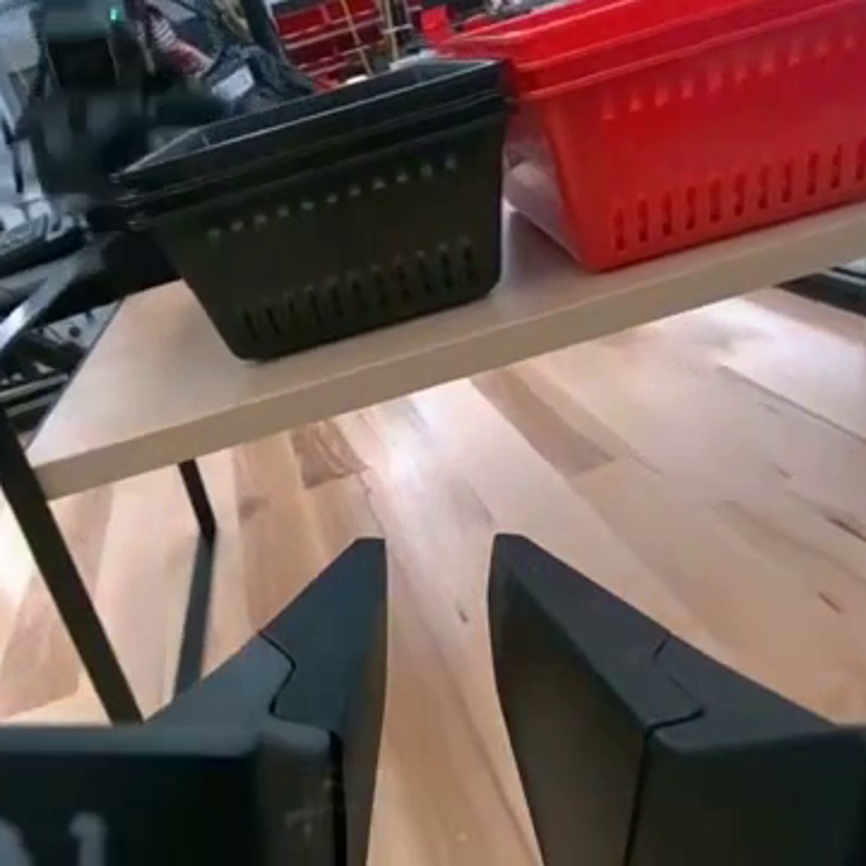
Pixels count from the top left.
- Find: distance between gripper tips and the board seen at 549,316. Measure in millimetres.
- The board seen at 549,316 sits 140 millimetres from the gripper's fingertips.
